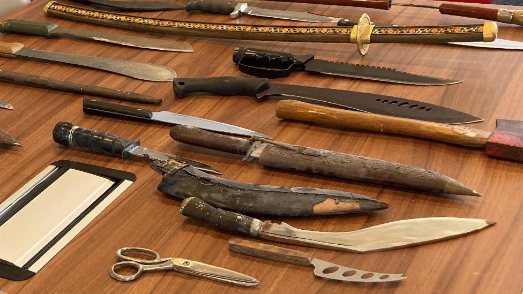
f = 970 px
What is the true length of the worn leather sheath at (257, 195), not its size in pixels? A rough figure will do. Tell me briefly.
That's around 1ft.
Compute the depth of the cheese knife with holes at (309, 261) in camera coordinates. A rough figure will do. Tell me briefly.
It's 4ft away.
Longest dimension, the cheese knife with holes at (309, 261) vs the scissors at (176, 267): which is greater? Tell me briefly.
The cheese knife with holes is bigger.
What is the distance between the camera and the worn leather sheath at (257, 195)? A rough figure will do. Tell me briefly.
Close to 4ft.
